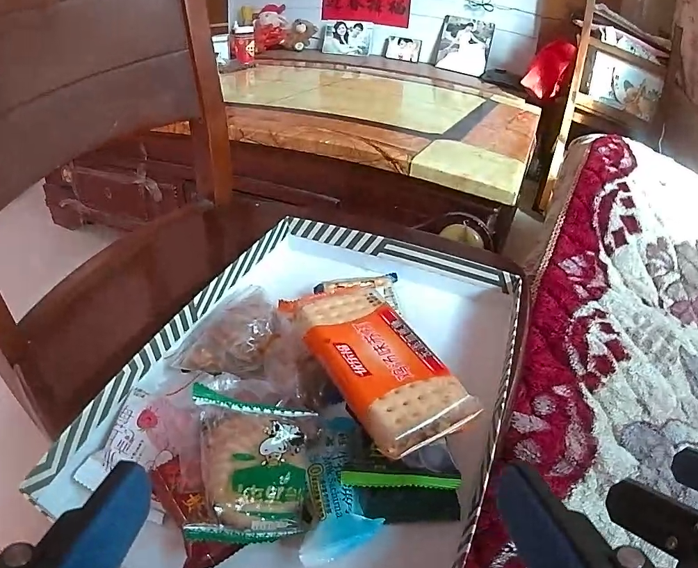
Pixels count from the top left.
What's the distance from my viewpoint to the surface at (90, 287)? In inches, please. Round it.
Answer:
around 14 in
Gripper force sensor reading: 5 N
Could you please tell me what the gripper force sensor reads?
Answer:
5 N
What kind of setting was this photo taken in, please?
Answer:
A room in a home.
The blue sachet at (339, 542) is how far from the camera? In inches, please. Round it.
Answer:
around 7 in
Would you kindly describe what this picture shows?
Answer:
A shallow white box with striped edges holds assorted packaged snacks on a dark wooden chair, with a patterned cover to the right and a stone-topped cabinet with framed photos behind.
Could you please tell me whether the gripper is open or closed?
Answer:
It appears open.
